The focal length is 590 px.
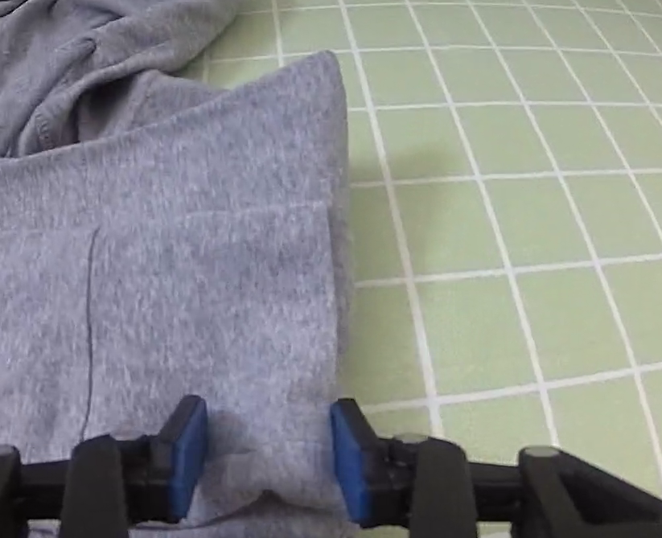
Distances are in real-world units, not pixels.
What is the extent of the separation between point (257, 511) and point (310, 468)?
1.6 cm

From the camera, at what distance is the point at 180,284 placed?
0.163 metres

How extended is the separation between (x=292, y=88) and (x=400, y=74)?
0.111 metres

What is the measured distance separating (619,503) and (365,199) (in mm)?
178

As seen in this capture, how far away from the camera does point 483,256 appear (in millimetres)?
224

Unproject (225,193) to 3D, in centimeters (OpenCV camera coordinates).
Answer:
(-3.2, -2.3, 17.9)

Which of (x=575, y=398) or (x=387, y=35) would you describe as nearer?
(x=575, y=398)

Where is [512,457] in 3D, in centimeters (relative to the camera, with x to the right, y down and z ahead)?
(5.9, 6.0, 18.0)

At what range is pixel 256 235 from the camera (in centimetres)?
16.7

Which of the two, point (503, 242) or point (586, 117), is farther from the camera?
point (586, 117)

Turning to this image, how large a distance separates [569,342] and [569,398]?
2.1 centimetres

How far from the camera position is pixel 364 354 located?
20.1cm

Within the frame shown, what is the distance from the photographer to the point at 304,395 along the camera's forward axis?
140 mm

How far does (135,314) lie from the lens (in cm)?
16.0

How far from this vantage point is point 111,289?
165 mm

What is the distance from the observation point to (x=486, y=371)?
0.648 ft

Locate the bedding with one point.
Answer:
(622, 207)

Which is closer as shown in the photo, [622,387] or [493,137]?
[622,387]
